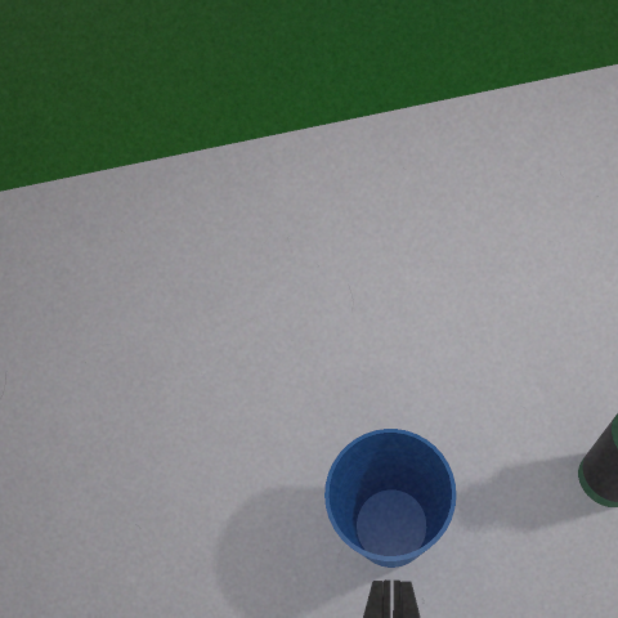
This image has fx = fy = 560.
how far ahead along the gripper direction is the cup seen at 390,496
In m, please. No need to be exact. 0.31 m.
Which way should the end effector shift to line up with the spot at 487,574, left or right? The answer is right.
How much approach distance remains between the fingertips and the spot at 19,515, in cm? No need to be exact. Close to 31 cm.
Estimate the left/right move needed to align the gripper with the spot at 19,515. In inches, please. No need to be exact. Best guess: 12 in to the left.
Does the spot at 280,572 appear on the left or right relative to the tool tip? From what I can see, left.
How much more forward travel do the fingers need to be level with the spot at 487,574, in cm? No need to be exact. Looks like 28 cm.
